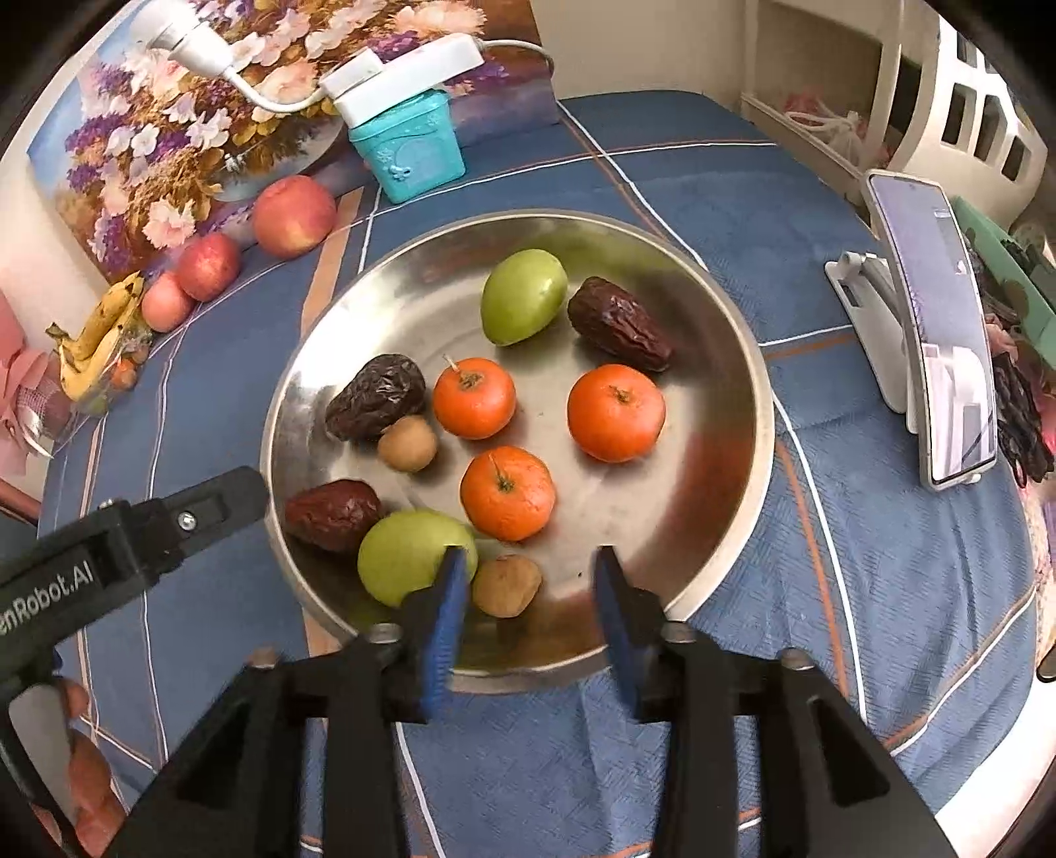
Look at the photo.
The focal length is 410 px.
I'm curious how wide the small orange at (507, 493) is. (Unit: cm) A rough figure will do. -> 3 centimeters
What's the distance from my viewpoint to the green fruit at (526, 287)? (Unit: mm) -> 172 millimeters
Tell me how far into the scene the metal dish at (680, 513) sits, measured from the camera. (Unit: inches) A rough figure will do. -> 6 inches
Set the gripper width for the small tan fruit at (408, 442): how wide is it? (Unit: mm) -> 25 millimeters
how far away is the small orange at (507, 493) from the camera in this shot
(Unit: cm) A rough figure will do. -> 14 centimeters
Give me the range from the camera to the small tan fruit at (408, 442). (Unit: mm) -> 164 millimeters
